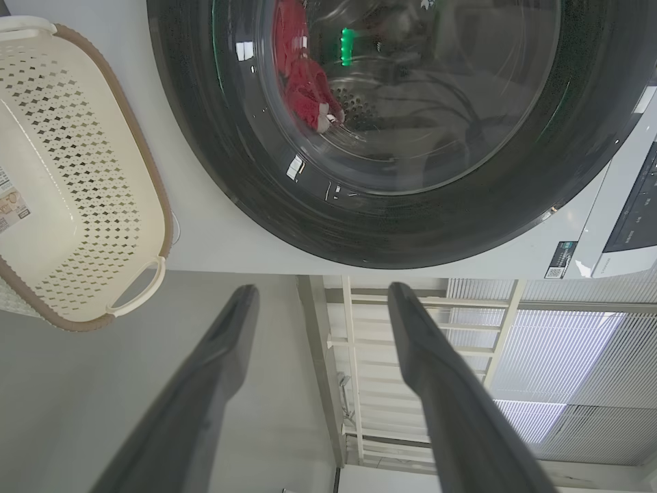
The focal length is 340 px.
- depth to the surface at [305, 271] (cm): 55.3
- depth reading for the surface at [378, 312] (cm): 183.6
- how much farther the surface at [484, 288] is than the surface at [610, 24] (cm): 130.8
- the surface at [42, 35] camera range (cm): 32.5
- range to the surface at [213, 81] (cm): 37.1
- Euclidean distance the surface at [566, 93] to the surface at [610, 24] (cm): 6.2
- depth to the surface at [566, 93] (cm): 33.2
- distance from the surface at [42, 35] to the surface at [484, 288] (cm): 169.8
